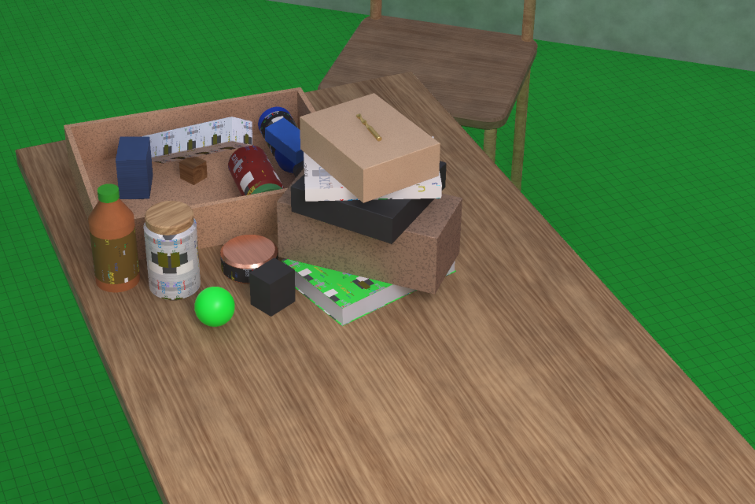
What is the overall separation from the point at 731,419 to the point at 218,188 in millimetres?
1361

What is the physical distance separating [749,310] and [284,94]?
1477 mm

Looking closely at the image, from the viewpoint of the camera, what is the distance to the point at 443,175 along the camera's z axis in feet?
7.10

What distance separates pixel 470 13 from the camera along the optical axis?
15.130 feet

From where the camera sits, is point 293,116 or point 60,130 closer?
point 293,116

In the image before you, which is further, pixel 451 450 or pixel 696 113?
pixel 696 113

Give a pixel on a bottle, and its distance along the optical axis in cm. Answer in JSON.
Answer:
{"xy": [113, 242], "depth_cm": 213.7}

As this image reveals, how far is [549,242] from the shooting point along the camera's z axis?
2305mm

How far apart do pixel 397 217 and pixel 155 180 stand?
1.768 ft

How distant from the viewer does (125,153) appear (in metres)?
2.35

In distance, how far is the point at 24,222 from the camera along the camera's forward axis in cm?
376.5

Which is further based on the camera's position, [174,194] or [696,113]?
[696,113]

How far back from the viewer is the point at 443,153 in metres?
2.51

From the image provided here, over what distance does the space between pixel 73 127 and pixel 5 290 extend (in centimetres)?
121.2

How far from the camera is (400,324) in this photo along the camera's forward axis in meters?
2.14

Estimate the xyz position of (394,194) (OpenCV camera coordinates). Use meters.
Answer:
(0.023, -0.080, 2.076)

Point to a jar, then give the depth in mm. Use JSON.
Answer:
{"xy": [171, 250], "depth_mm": 2116}

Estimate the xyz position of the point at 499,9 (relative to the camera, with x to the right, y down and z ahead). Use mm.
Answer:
(371, -740, 4575)

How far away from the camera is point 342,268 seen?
217.5cm
